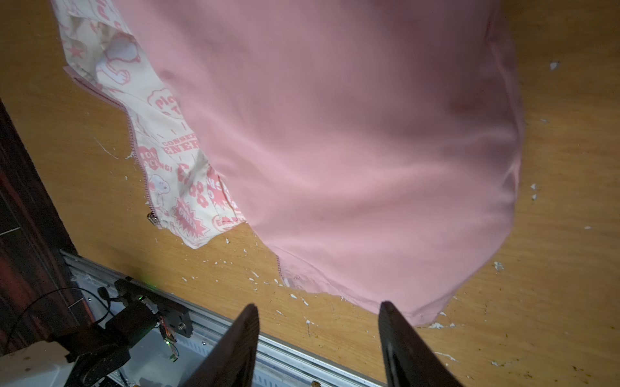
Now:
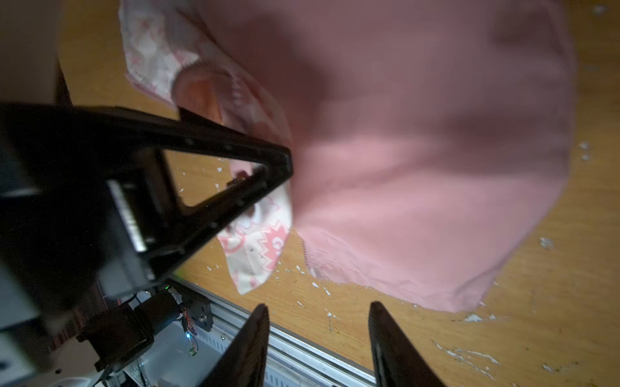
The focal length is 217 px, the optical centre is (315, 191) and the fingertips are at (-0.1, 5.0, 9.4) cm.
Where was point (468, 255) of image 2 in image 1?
[434, 280]
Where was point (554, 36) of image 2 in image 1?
[507, 101]
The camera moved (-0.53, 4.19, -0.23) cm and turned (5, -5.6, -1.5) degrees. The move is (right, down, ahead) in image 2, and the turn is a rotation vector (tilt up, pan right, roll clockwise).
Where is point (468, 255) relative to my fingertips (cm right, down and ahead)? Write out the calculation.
Match in image 1: (434, 280)
Lens distortion: small
Corrected for the turn = (434, 280) rotated by (-5, 5.6, 1.5) degrees = (466, 313)
Disparity in y = 313 - 255 = 58 px
Pixels from centre = 313 - 191 = 122 px
Depth = (focal length × move down - pixels from centre × move ahead) / disparity = (217 × 4.19 - 122 × (-0.23)) / 58 = (909.23 - (-28.06)) / 58 = 937.29 / 58 = 16.2 cm
Right of the camera ≈ 11.4 cm
Down from the camera ≈ 4.5 cm
From the fingertips = (right, down, depth) - fingertips = (11.4, 4.5, 16.2) - (-0.1, 5.0, 9.4) = (11.5, -0.5, 6.8) cm
Between the fingers? no
